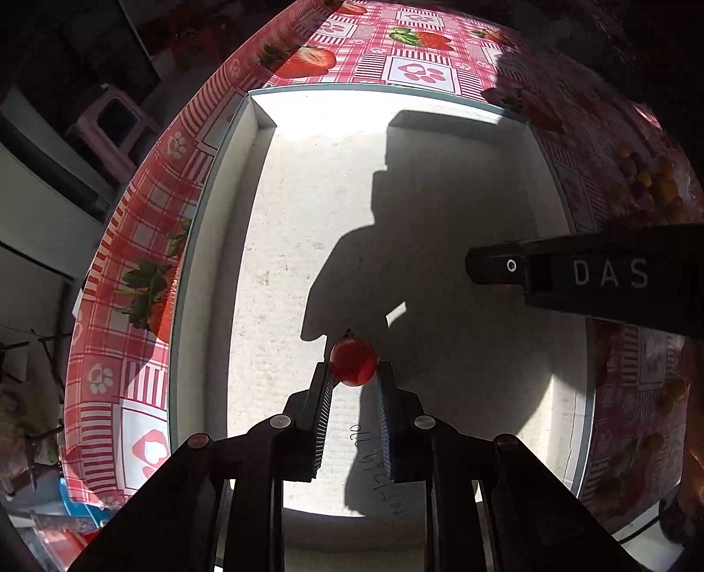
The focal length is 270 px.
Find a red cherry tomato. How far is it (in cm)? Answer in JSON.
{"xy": [353, 358], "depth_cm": 11.6}
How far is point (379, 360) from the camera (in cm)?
13.1
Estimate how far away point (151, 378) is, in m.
0.124
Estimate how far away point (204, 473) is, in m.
0.051
